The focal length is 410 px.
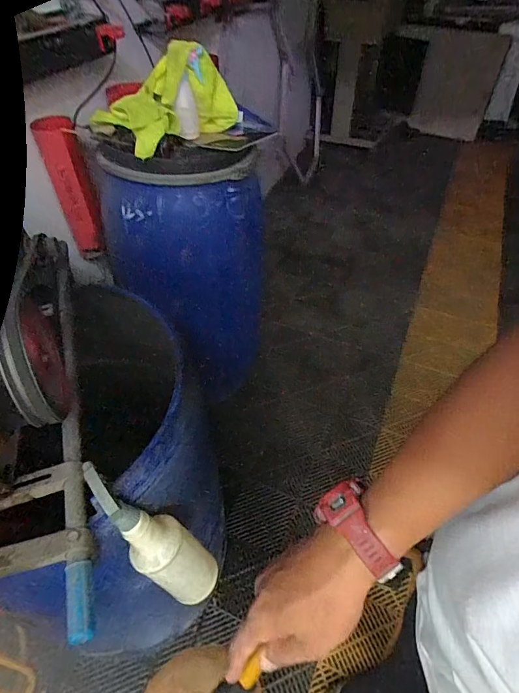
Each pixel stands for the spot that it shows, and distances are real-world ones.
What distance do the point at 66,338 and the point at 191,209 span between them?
49.7cm

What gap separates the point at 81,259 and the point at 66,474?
0.973 metres

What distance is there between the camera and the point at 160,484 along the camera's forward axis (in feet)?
2.068

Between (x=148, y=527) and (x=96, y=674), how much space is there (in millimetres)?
786

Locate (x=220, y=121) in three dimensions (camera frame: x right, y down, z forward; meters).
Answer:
(-0.102, -0.592, 1.077)

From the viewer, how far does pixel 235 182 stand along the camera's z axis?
105.3 centimetres

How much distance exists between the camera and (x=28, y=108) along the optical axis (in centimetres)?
119.7

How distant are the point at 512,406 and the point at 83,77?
1.377 metres

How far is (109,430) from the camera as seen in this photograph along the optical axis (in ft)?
2.736

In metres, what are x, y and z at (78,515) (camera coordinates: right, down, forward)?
(-0.241, 0.225, 0.545)

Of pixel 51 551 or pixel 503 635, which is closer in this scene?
pixel 503 635

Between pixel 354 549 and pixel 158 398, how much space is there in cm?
66.0

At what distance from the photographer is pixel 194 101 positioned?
3.449 feet

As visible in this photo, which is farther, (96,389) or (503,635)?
(96,389)

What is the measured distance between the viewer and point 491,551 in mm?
314

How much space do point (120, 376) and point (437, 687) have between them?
72.1 cm

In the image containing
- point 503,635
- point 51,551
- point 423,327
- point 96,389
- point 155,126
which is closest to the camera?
point 503,635

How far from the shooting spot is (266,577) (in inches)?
13.96

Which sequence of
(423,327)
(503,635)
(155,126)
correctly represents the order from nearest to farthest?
(503,635)
(155,126)
(423,327)

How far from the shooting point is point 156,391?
36.00 inches

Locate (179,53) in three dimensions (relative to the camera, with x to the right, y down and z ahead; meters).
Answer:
(-0.188, -0.687, 0.960)

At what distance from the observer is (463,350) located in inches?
77.21
